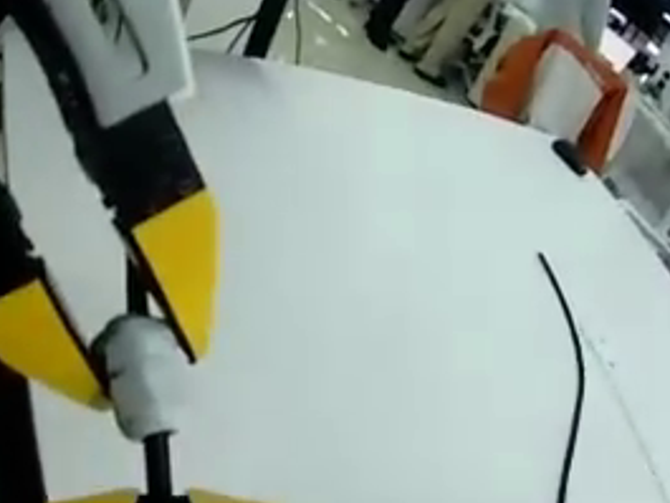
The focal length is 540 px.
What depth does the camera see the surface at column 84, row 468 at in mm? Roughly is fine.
I'd estimate 223 millimeters.
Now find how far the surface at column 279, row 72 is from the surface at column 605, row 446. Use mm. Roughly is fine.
Roughly 578 millimeters.
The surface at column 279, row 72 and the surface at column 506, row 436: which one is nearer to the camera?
Should be the surface at column 506, row 436.
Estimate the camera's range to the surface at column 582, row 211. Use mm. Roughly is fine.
Around 894 millimeters.
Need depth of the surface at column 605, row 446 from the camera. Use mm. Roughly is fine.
460 millimeters.
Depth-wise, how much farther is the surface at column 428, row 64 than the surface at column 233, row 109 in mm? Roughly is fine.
The surface at column 428, row 64 is 3407 millimeters farther back.
